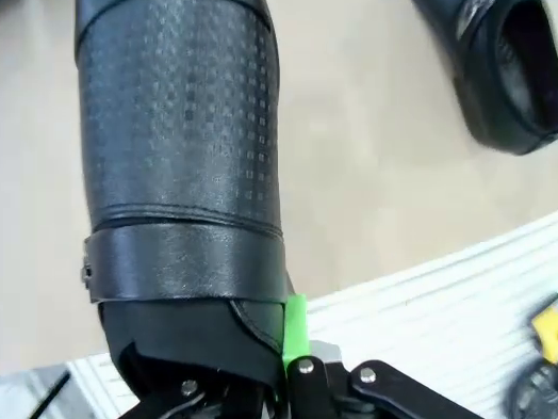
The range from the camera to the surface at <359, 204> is 0.339 m.
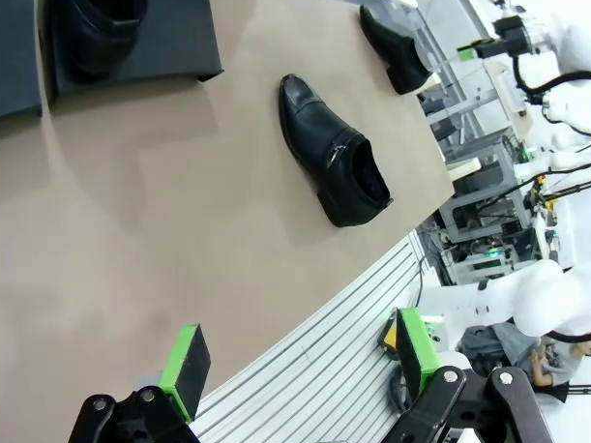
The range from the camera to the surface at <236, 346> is 0.418 m.
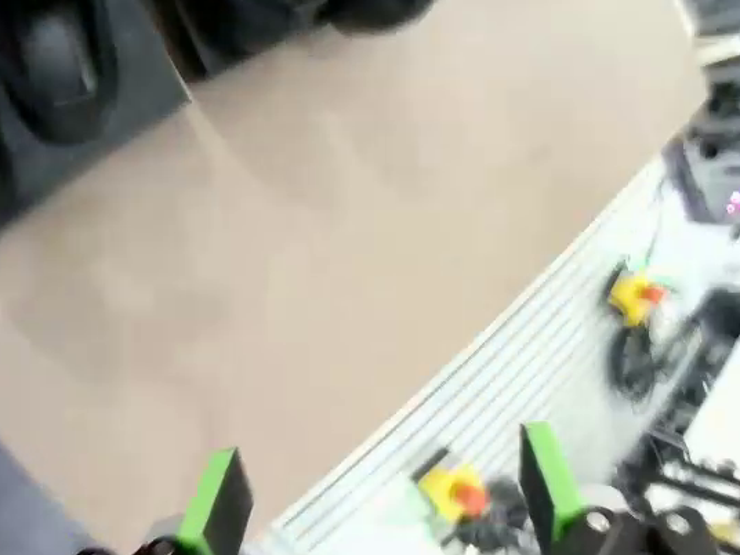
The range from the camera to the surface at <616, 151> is 0.660 m.
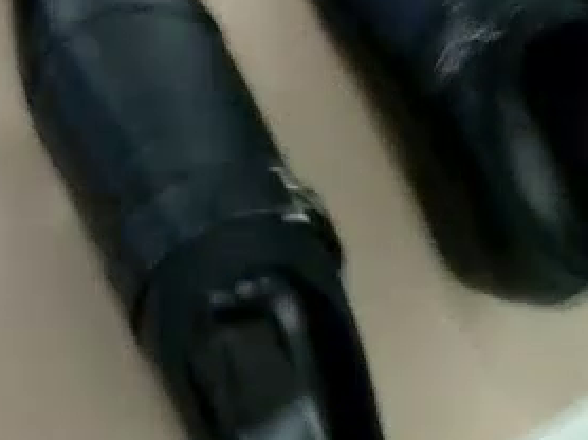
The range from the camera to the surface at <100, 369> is 0.313 m.
